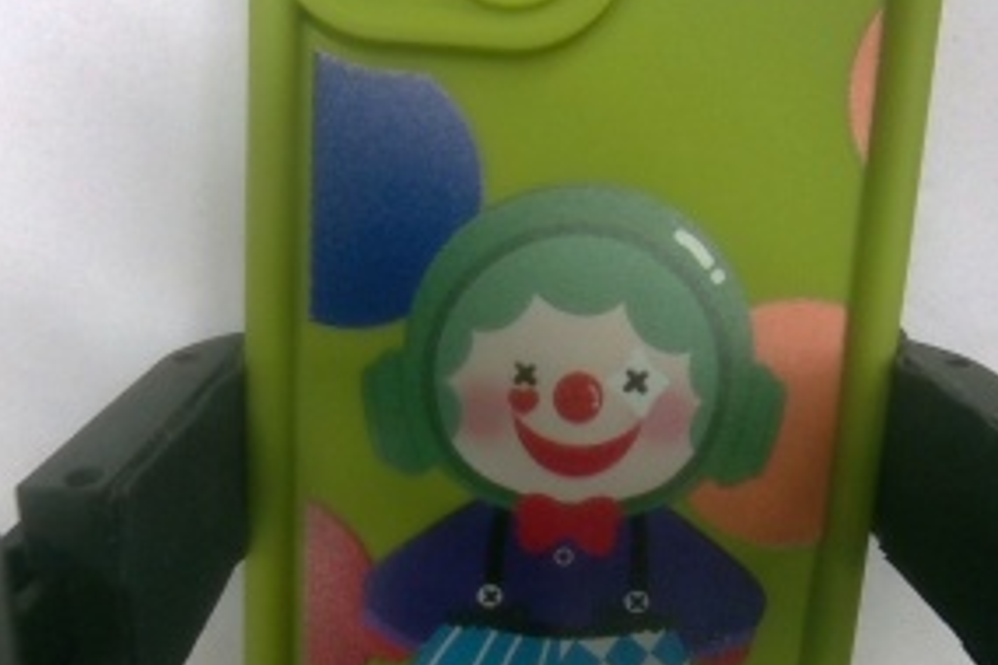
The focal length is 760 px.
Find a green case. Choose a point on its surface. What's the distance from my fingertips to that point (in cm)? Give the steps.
Where the fingertips would meet: pixel (549, 361), depth ≈ 11.2 cm
Green case: pixel (586, 169), depth ≈ 7.8 cm
Forward = object depth − fingertip depth = 7.8 − 11.2 = -3.4 cm
Right of the fingertips ≈ 0.1 cm
Down from the fingertips ≈ -2.2 cm
Straight-line distance = √(forward² + right² + down²) = √((-3.4)² + 0.1² + (-2.2)²) = 4.1 cm
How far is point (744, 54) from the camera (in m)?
0.076
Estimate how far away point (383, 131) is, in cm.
7.7
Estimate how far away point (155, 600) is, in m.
0.064
